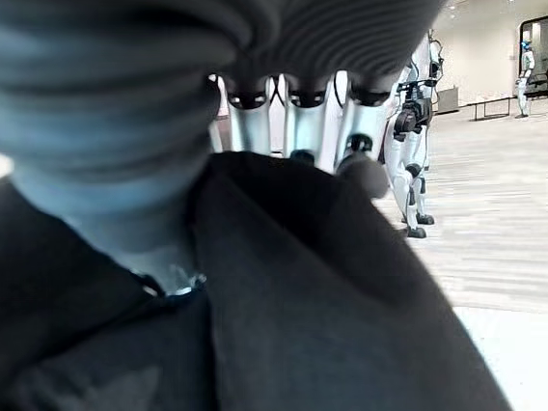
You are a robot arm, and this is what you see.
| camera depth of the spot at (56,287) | 2.9 in |
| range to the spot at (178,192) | 2.9 in |
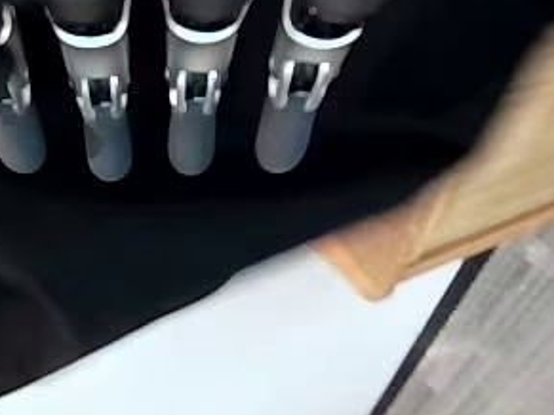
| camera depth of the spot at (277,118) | 6.7 in |
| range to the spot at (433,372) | 45.2 in |
